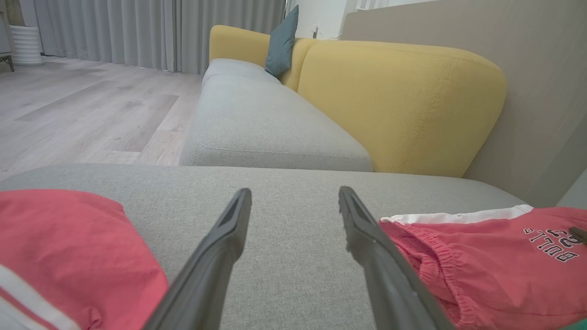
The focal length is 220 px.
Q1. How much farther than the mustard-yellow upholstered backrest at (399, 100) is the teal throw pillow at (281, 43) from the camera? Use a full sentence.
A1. Taking the mustard-yellow upholstered backrest at (399, 100) as the reference, the teal throw pillow at (281, 43) is farther away by 1.005 m.

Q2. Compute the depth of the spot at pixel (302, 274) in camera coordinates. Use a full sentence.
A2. The picture puts the spot at pixel (302, 274) at a depth of 0.223 m.

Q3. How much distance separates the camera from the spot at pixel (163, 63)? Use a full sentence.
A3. The z-distance from the camera to the spot at pixel (163, 63) is 2.986 m.

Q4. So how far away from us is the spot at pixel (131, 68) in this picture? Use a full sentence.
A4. The camera is separated from the spot at pixel (131, 68) by 2.788 m.

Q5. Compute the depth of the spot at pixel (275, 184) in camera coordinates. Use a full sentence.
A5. The spot at pixel (275, 184) is at a depth of 0.368 m.

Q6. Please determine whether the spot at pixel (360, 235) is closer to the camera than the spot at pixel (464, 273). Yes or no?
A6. yes

